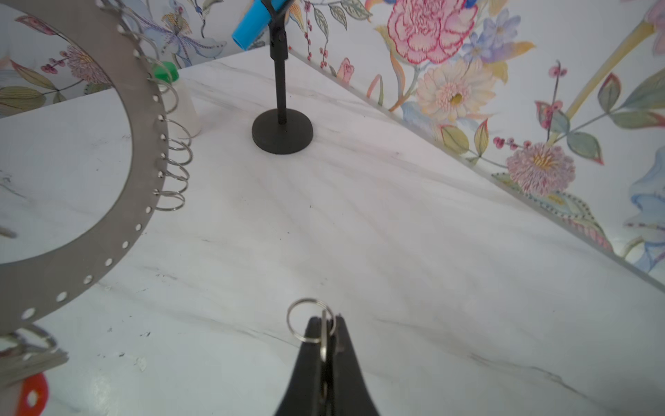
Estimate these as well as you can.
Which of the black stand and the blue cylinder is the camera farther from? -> black stand
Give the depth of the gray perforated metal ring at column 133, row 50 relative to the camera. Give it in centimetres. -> 11.8
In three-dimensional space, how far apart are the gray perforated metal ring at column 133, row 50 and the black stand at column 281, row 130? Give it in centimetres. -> 31.4
